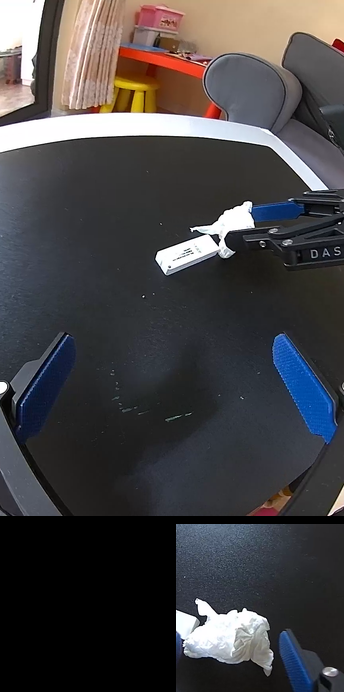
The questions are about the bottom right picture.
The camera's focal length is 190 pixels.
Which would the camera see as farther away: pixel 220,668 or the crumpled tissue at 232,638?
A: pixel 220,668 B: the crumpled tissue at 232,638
A
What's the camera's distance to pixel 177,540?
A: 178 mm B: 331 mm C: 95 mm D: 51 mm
A
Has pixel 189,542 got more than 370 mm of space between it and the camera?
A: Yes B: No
B
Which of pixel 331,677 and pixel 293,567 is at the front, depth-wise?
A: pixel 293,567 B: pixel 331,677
B
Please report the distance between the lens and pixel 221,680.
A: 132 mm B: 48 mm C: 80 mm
A
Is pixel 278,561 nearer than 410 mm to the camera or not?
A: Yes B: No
A
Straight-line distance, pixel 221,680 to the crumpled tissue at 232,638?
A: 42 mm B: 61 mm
A
